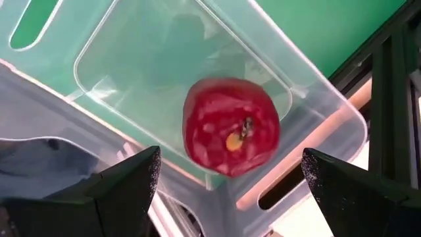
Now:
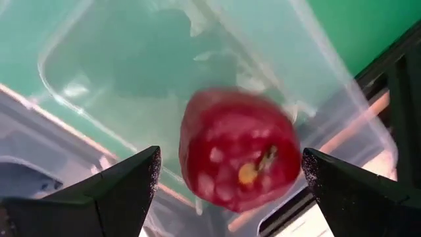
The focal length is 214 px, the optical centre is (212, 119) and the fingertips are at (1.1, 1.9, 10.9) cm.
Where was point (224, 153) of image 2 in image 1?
[214, 126]
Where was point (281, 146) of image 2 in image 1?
[259, 119]
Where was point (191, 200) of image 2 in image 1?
[202, 179]
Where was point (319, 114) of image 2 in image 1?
[312, 97]
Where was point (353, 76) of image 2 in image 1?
[343, 61]
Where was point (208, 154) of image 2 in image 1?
[202, 127]
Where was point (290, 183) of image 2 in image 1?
[272, 150]
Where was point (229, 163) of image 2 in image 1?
[219, 134]
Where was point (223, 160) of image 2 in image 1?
[213, 132]
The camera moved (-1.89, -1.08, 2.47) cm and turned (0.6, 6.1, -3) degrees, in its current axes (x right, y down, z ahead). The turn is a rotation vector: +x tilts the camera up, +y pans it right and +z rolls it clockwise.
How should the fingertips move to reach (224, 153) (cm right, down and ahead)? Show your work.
Same point in image 1: (214, 126)
Lens distortion: small
Without the rotation = (214, 126) rotated by (-0.6, -6.1, 3) degrees = (191, 128)
Disparity in x = 191 − 224 = -33 px
Pixels from centre = 191 − 212 = -21 px
Depth = (focal length × move right − pixels from centre × move ahead) / disparity = (214 × (-1.89) − (-21) × 2.47) / (-33) = (-404.46 − (-51.87)) / (-33) = -352.59 / (-33) = 10.7 cm
Right of the camera = (x − centre x) × depth / focal length = (224 − 212) × 10.7 / 214 = 0.6 cm
Down from the camera = (y − centre y) × depth / focal length = (153 − 119) × 10.7 / 214 = 1.7 cm
From the fingertips = (right, down, depth) − fingertips = (0.6, 1.7, 10.7) − (1.1, 1.9, 10.9) = (-0.5, -0.2, -0.2) cm
Would closing now pinch that exact spot? yes
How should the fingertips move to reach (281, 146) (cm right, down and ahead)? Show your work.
Same point in image 1: (259, 119)
Lens distortion: small
Without the rotation = (259, 119) rotated by (-0.6, -6.1, 3) degrees = (235, 123)
Disparity in x = 235 − 281 = -46 px
Pixels from centre = 235 − 212 = 23 px
Depth = (focal length × move right − pixels from centre × move ahead) / disparity = (214 × (-1.89) − 23 × 2.47) / (-46) = (-404.46 − 56.81) / (-46) = -461.27 / (-46) = 10.0 cm
Right of the camera = (x − centre x) × depth / focal length = (281 − 212) × 10.0 / 214 = 3.2 cm
Down from the camera = (y − centre y) × depth / focal length = (146 − 119) × 10.0 / 214 = 1.3 cm
From the fingertips = (right, down, depth) − fingertips = (3.2, 1.3, 10.0) − (1.1, 1.9, 10.9) = (2.1, -0.6, -0.9) cm
Would closing now pinch that exact spot? maybe
